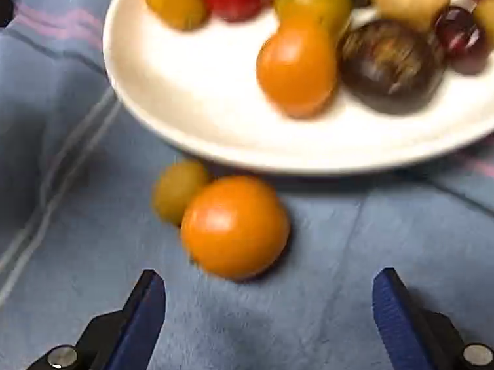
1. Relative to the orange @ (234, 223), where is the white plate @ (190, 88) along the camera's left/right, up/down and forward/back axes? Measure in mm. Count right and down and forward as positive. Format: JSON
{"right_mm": -29, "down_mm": -61, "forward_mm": 65}
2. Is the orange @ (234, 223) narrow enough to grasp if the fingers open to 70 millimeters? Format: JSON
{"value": true}
